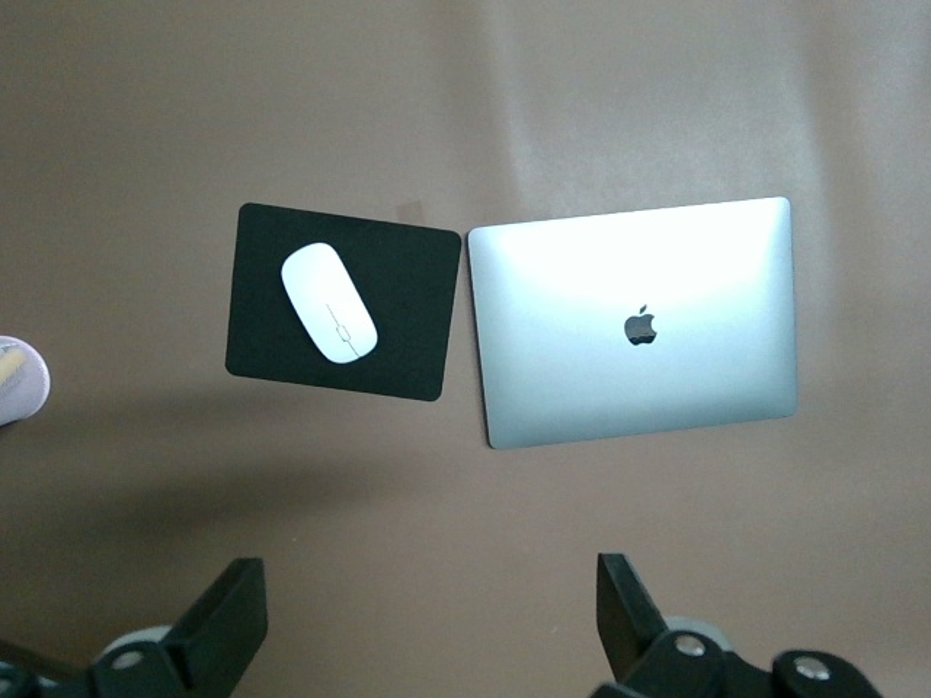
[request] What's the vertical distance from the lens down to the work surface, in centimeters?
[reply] 53.3
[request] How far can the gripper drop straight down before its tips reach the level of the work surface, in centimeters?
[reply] 37.7
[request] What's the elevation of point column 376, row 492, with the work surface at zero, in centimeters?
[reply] 0.0
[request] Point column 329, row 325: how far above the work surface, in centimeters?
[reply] 1.8
